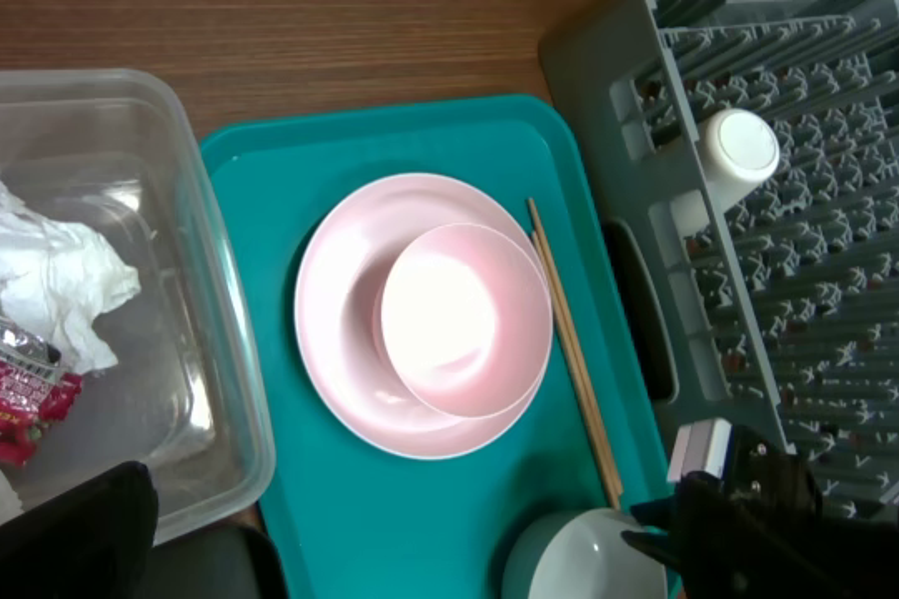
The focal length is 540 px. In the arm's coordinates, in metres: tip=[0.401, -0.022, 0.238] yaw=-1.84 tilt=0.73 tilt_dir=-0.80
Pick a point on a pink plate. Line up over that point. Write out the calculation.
Pink plate: at (405, 205)
Where the gripper would land: (268, 430)
Offset right in the picture ≈ 0.097 m
Offset up in the picture ≈ 0.138 m
Picture right, in the arm's axes = (cos(yaw), sin(yaw)) = (cos(-1.84), sin(-1.84)) = (-0.266, -0.964)
Picture up, in the arm's axes = (-sin(yaw), cos(yaw)) = (0.964, -0.266)
Move = offset right * picture right + offset up * picture up = 0.097 * (-0.266, -0.964) + 0.138 * (0.964, -0.266) = (0.107, -0.130) m
New position = tip + move = (0.401, -0.022) + (0.107, -0.130) = (0.508, -0.152) m
Length of the move = sqrt(0.107^2 + (-0.130)^2) = 0.168 m
Lined up to begin with (within 0.02 m)? 0.168 >= 0.02, so no
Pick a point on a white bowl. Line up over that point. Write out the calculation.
White bowl: at (571, 559)
Where the gripper would land: (268, 430)
Offset right in the picture ≈ 0.235 m
Offset up in the picture ≈ -0.106 m
Picture right, in the arm's axes = (cos(yaw), sin(yaw)) = (cos(-1.84), sin(-1.84)) = (-0.266, -0.964)
Picture up, in the arm's axes = (-sin(yaw), cos(yaw)) = (0.964, -0.266)
Move = offset right * picture right + offset up * picture up = 0.235 * (-0.266, -0.964) + (-0.106) * (0.964, -0.266) = (-0.165, -0.198) m
New position = tip + move = (0.401, -0.022) + (-0.165, -0.198) = (0.236, -0.220) m
Length of the move = sqrt((-0.165)^2 + (-0.198)^2) = 0.258 m
Lined up to begin with (within 0.02 m)? 0.258 >= 0.02, so no
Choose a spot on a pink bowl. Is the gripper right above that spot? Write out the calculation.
Pink bowl: at (465, 298)
Where the gripper would land: (268, 430)
Offset right in the picture ≈ 0.145 m
Offset up in the picture ≈ 0.078 m
Picture right, in the arm's axes = (cos(yaw), sin(yaw)) = (cos(-1.84), sin(-1.84)) = (-0.266, -0.964)
Picture up, in the arm's axes = (-sin(yaw), cos(yaw)) = (0.964, -0.266)
Move = offset right * picture right + offset up * picture up = 0.145 * (-0.266, -0.964) + 0.078 * (0.964, -0.266) = (0.037, -0.161) m
New position = tip + move = (0.401, -0.022) + (0.037, -0.161) = (0.438, -0.183) m
Length of the move = sqrt(0.037^2 + (-0.161)^2) = 0.165 m
Lined up (within 0.02 m)? 0.165 >= 0.02, so no
